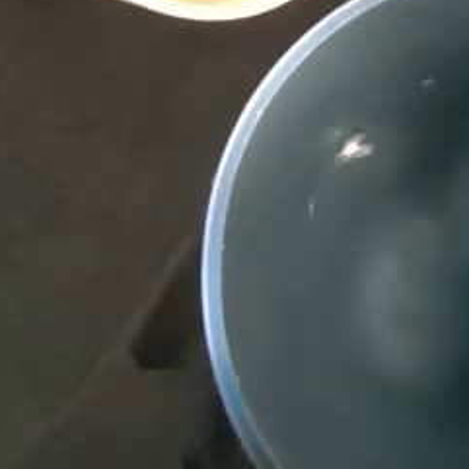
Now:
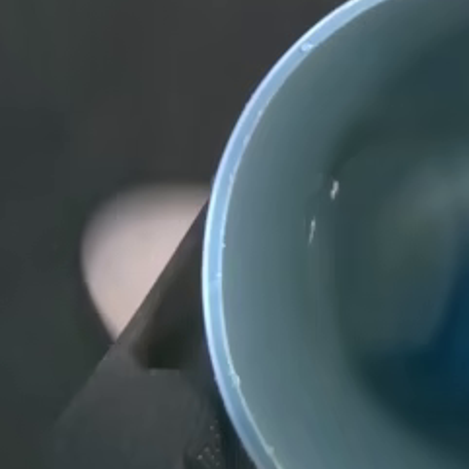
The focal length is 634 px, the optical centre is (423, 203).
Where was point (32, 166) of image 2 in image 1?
out of view
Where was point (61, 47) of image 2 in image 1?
out of view
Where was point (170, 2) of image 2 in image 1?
out of view
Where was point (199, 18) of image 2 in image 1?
out of view
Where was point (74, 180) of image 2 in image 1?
out of view
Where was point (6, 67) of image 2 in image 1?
out of view
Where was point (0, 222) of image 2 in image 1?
out of view
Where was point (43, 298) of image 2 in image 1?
out of view
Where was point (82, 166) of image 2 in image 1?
out of view
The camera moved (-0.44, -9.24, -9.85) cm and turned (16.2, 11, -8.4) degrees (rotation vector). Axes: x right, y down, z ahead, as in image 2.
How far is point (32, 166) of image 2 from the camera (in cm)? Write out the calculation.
Same point in image 1: out of view, so can't triangulate
Depth by eye ~ 25.3 cm
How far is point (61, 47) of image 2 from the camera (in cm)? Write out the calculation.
Same point in image 1: out of view, so can't triangulate
Depth by eye ~ 25.4 cm
